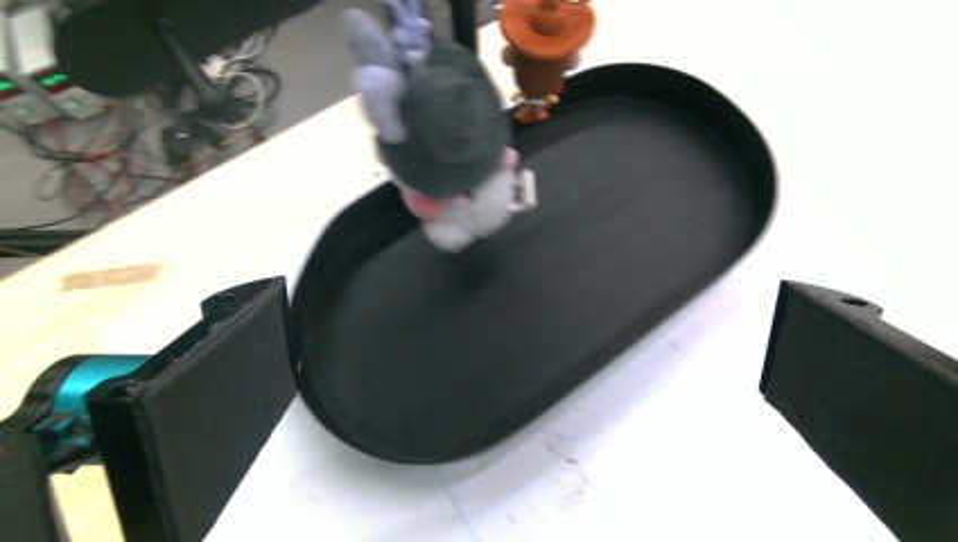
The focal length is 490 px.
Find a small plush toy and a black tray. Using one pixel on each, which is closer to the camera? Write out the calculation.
Small plush toy: pixel (547, 28), depth ≈ 20.6 cm
Black tray: pixel (453, 339), depth ≈ 27.6 cm
Comparison: 20.6 < 27.6
Closer to the camera: small plush toy
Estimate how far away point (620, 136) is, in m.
0.32
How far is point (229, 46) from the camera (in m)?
0.14
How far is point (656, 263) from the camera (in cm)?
28.7
